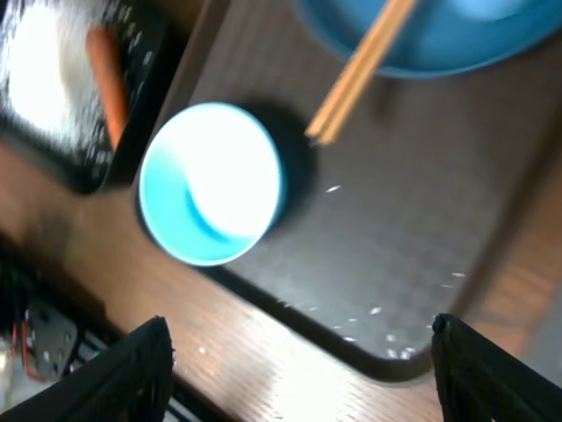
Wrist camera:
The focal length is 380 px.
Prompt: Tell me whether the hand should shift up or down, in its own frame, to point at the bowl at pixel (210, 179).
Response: down

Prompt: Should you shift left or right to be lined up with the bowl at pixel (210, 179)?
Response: left

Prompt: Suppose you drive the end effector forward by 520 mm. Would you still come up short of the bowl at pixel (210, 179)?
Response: no

